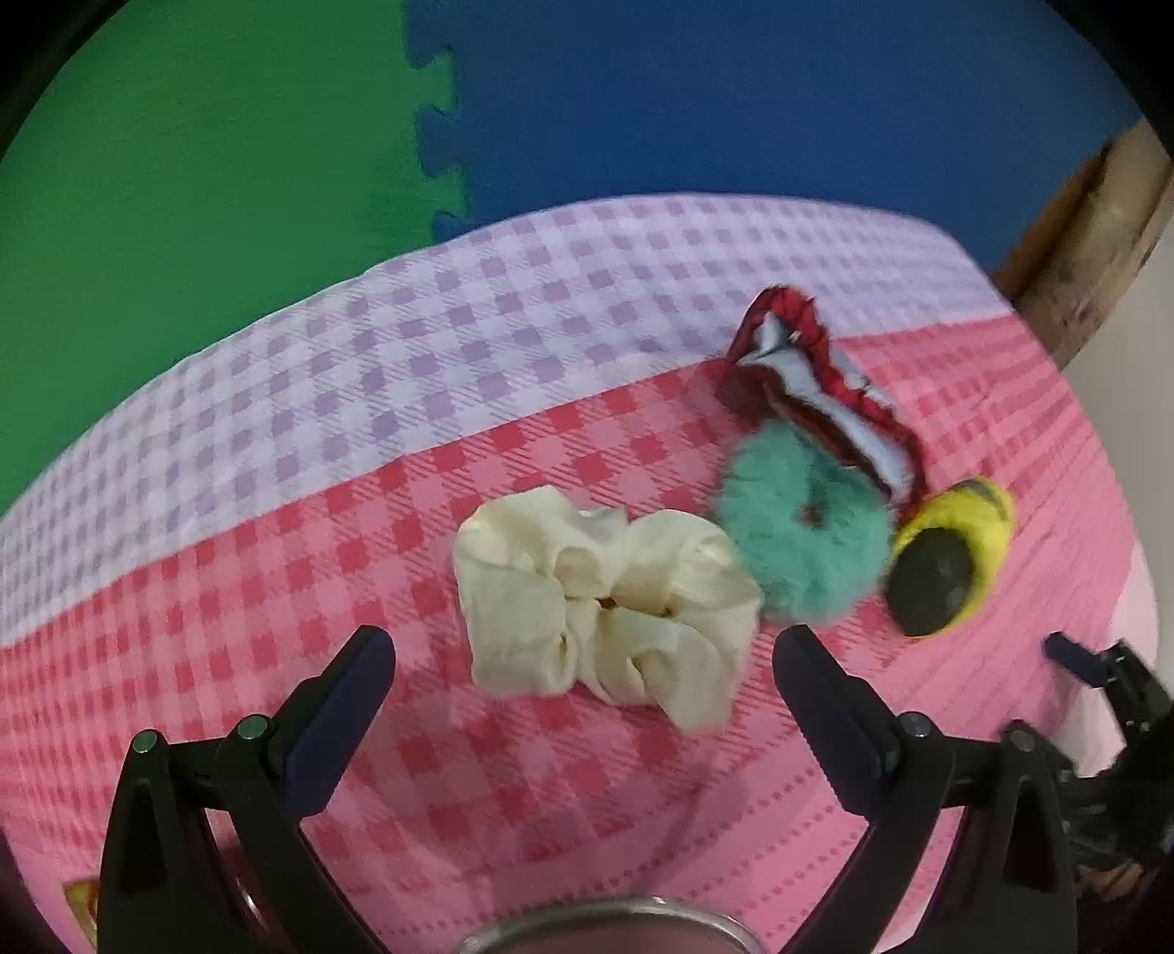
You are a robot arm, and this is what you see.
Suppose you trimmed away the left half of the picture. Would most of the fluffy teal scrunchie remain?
Yes.
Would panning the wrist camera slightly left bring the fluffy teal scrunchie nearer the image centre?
No.
